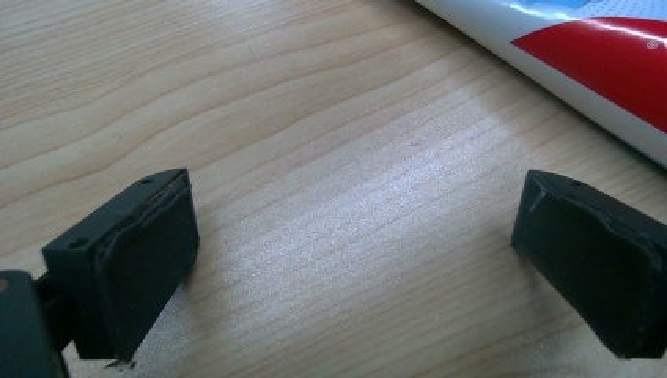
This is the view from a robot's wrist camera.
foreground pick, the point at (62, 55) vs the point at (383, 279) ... The point at (383, 279).
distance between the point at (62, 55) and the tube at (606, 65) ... 18cm.
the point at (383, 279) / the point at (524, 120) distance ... 8cm.
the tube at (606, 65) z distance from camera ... 10cm.
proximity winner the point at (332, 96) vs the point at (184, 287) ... The point at (184, 287).
